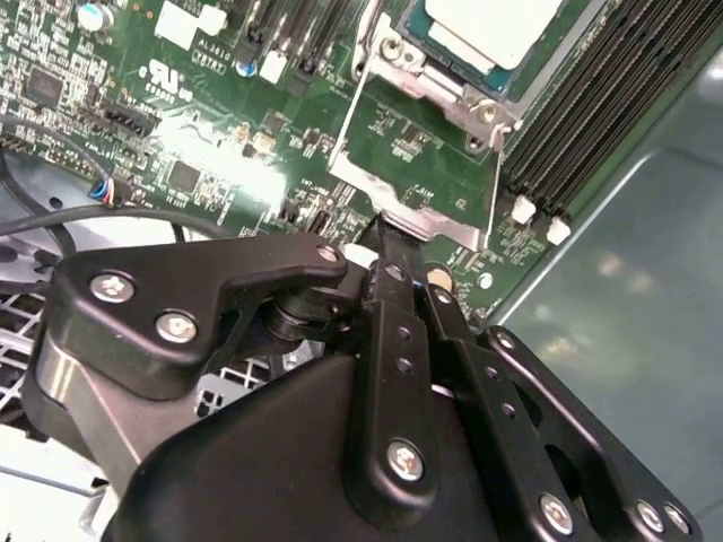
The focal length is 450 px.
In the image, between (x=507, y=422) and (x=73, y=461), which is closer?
(x=507, y=422)

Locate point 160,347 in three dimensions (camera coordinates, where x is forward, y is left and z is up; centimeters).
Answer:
(6.4, 2.8, -1.1)

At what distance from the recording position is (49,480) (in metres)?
0.16

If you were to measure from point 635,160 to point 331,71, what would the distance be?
0.441 feet

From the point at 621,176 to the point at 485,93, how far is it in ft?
0.24

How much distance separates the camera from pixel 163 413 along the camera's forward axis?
66mm

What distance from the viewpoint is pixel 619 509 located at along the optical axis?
8.1cm

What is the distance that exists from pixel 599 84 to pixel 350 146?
0.10 metres

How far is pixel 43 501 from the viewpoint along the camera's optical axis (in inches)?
6.40

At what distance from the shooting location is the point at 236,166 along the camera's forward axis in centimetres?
18.9

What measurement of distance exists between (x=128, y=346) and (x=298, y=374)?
0.03 meters

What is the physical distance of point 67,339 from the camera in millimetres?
65

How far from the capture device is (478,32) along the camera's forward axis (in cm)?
16.1

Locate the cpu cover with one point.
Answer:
(446, 229)

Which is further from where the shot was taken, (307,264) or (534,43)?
(534,43)

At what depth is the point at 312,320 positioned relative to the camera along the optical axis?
0.383ft

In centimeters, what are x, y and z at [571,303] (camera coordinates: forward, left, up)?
(21.2, -10.1, -1.6)
